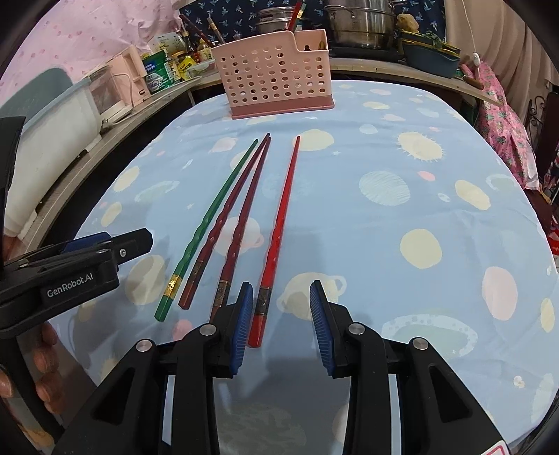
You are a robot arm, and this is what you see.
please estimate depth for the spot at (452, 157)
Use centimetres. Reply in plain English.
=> From the lens, the spot at (452, 157) is about 19.2 cm away.
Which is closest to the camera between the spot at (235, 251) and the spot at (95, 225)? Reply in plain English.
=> Comparing how far the spot at (235, 251) and the spot at (95, 225) are from the camera, the nearer is the spot at (235, 251).
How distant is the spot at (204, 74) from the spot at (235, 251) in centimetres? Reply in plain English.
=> The spot at (235, 251) and the spot at (204, 74) sit about 87.8 cm from each other.
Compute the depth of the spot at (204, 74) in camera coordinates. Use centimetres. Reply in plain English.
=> The scene depth at the spot at (204, 74) is 66.1 cm.
